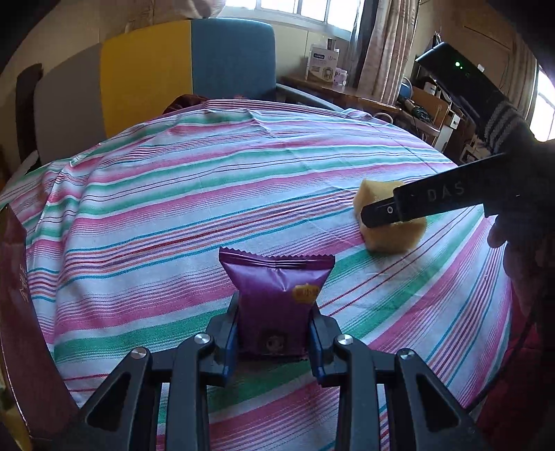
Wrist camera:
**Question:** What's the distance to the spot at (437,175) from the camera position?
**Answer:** 75 millimeters

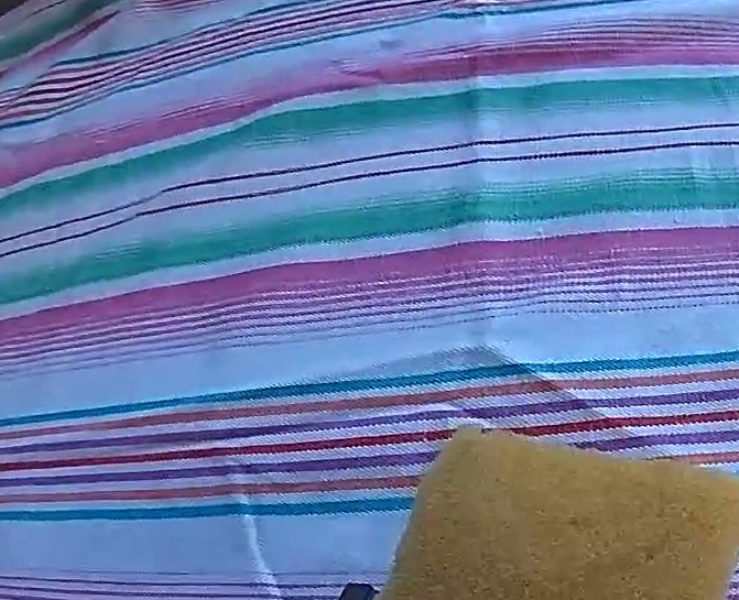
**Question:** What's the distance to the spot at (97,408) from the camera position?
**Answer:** 187 millimeters

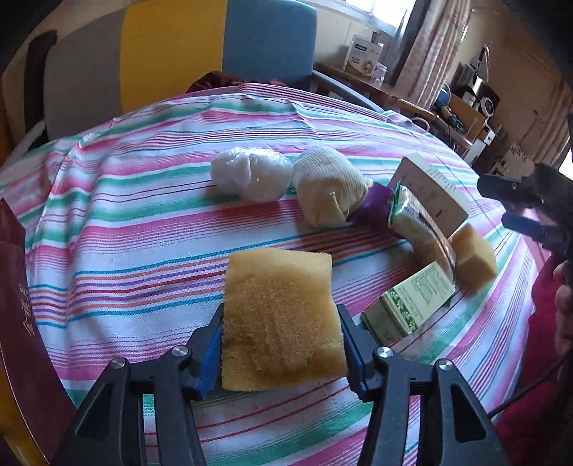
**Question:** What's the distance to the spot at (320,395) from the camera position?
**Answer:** 102 millimeters

